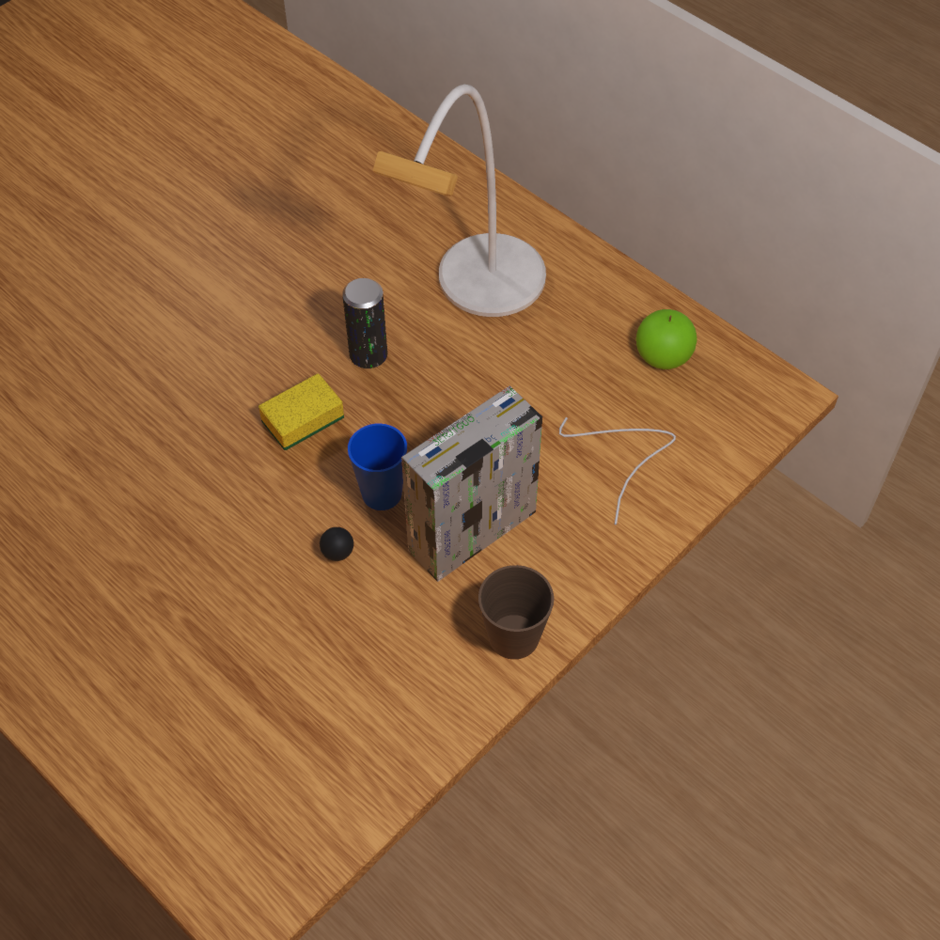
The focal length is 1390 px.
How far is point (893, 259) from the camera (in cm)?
210.9
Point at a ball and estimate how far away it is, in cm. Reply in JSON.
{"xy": [336, 543], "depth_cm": 170.6}
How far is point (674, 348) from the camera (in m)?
1.854
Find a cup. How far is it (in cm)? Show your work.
Location: (515, 609)
Edge pixels: (495, 650), (528, 567)
Apparent size = sqrt((528 - 495)**2 + (650 - 567)**2) = 89 px
Physical size ~ 10.7 cm
Distance from the camera = focal length * physical size / apparent size = 1390 * 10.7 / 89 = 167.1 cm
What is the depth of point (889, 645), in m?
2.453
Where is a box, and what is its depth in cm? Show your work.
Location: (472, 482)
Edge pixels: (407, 528), (540, 433)
Apparent size = sqrt((540 - 407)**2 + (528 - 433)**2) = 163 px
Physical size ~ 20.0 cm
Distance from the camera = focal length * physical size / apparent size = 1390 * 20.0 / 163 = 170.6 cm
